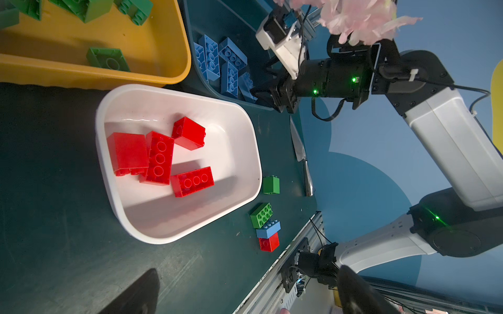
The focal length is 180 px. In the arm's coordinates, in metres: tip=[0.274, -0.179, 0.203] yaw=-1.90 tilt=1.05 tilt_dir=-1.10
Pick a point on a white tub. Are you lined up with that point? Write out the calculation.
White tub: pixel (158, 217)
Where the gripper would land, going straight down: (122, 241)
Offset right in the image: about 0.038 m
Offset up in the image: about 0.026 m
Image right, in the arm's axes = (cos(yaw), sin(yaw)) = (cos(-1.90), sin(-1.90)) = (-0.323, -0.946)
Image up, in the arm's axes = (-sin(yaw), cos(yaw)) = (0.946, -0.323)
Move = offset right * image right + offset up * image up = 0.038 * (-0.323, -0.946) + 0.026 * (0.946, -0.323) = (0.012, -0.044) m
New position = tip + move = (0.274, -0.179) + (0.012, -0.044) = (0.286, -0.223) m
Distance to move = sqrt(0.012^2 + (-0.044)^2) = 0.046 m
Lined up (within 0.02 m)? 0.046 >= 0.02, so no
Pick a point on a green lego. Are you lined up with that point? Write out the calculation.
Green lego: pixel (105, 58)
Where the gripper would land, going straight down: (122, 241)
Offset right in the image: about -0.047 m
Offset up in the image: about 0.194 m
Image right, in the arm's axes = (cos(yaw), sin(yaw)) = (cos(-1.90), sin(-1.90)) = (-0.323, -0.946)
Image up, in the arm's axes = (-sin(yaw), cos(yaw)) = (0.946, -0.323)
Move = offset right * image right + offset up * image up = -0.047 * (-0.323, -0.946) + 0.194 * (0.946, -0.323) = (0.199, -0.018) m
New position = tip + move = (0.274, -0.179) + (0.199, -0.018) = (0.473, -0.197) m
Distance to move = sqrt(0.199^2 + (-0.018)^2) = 0.200 m
Lined up (within 0.02 m)? 0.200 >= 0.02, so no
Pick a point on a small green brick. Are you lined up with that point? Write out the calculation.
Small green brick: pixel (262, 213)
Where the gripper would land, going straight down: (122, 241)
Offset right in the image: about 0.271 m
Offset up in the image: about 0.028 m
Image right, in the arm's axes = (cos(yaw), sin(yaw)) = (cos(-1.90), sin(-1.90)) = (-0.323, -0.946)
Image up, in the arm's axes = (-sin(yaw), cos(yaw)) = (0.946, -0.323)
Move = offset right * image right + offset up * image up = 0.271 * (-0.323, -0.946) + 0.028 * (0.946, -0.323) = (-0.061, -0.265) m
New position = tip + move = (0.274, -0.179) + (-0.061, -0.265) = (0.213, -0.444) m
Distance to move = sqrt((-0.061)^2 + (-0.265)^2) = 0.272 m
Lined up (within 0.02 m)? 0.272 >= 0.02, so no
